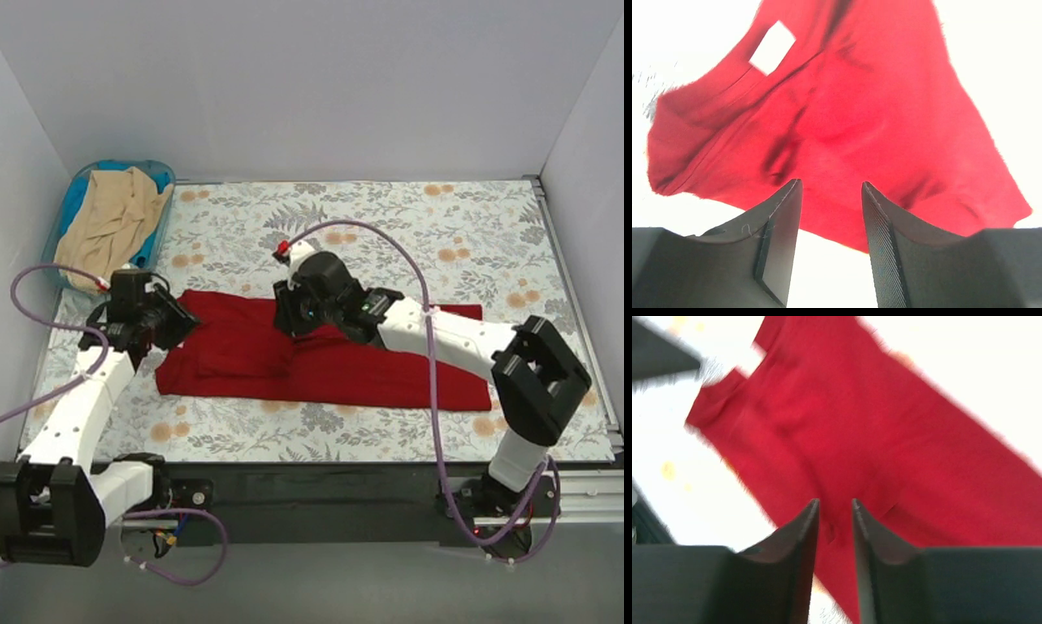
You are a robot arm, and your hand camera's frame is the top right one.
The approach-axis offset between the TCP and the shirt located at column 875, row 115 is 97 millimetres.
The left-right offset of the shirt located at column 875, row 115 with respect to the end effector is 42 millimetres to the right.
